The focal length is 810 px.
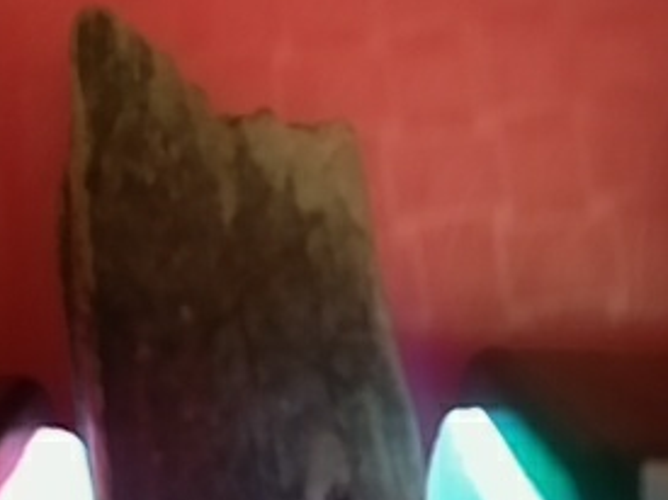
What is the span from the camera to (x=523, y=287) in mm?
72

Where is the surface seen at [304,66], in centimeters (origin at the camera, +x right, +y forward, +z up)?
(-0.2, 7.0, 1.6)

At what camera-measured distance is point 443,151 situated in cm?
7.1

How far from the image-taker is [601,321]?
0.07 meters

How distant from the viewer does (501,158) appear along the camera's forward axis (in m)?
0.07

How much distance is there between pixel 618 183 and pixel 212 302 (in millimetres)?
37

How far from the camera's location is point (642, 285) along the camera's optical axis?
0.07 metres

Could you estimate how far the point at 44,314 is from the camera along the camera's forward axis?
0.225 feet

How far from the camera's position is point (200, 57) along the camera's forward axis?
6.9 centimetres

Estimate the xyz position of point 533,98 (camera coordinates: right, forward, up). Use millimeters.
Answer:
(18, 72, 13)

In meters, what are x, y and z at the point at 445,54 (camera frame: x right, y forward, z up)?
(0.010, 0.071, 0.017)

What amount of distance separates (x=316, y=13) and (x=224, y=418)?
0.04 meters

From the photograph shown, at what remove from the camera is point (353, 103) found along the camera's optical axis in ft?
0.23

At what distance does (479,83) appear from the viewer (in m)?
0.07
